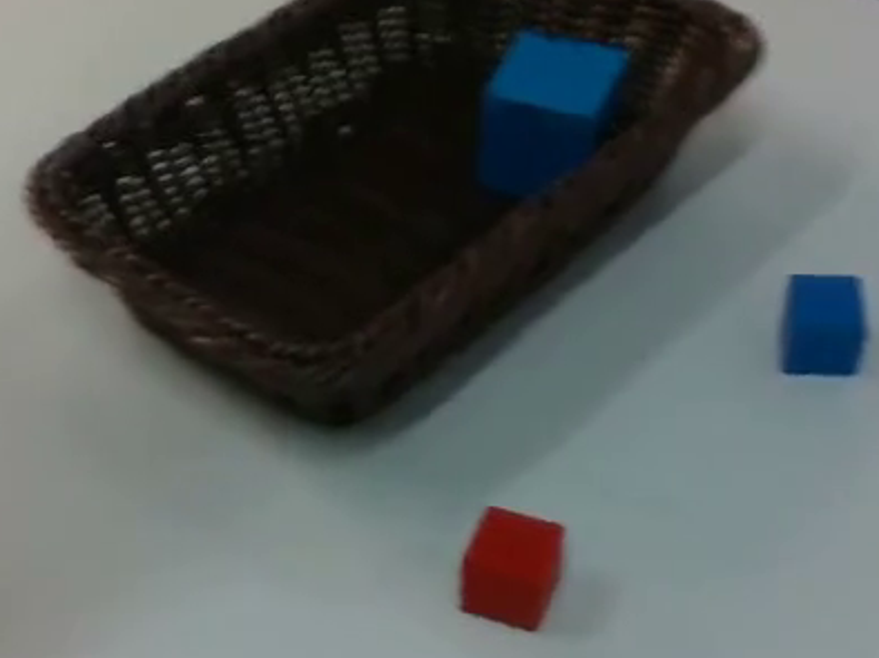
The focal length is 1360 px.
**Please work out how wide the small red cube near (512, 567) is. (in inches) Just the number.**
1.3

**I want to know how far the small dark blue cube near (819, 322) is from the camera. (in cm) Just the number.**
52.8

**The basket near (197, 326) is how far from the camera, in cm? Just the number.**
50.0

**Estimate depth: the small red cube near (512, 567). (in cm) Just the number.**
45.3

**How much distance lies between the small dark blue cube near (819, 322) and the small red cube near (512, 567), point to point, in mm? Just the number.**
174

